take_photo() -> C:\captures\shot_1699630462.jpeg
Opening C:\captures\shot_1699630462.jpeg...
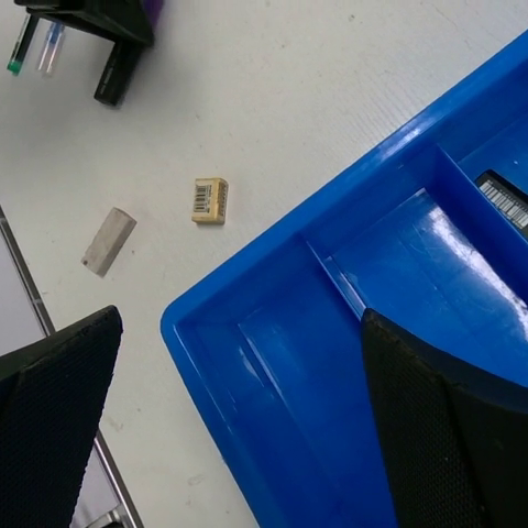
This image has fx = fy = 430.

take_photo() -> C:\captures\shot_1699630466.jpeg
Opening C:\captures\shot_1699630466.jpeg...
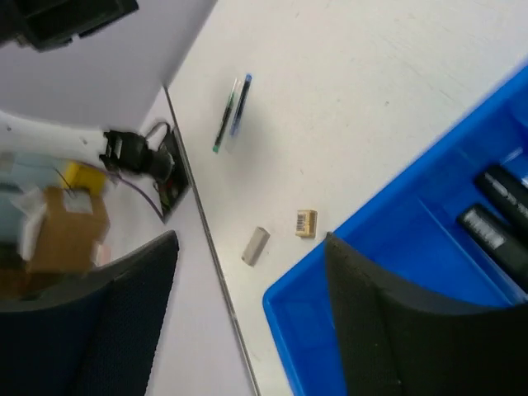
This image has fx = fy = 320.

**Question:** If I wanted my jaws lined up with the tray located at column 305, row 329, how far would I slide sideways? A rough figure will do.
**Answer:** 2 inches right

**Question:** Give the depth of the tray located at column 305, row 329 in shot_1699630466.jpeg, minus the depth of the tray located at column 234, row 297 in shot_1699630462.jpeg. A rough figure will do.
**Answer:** 3 inches

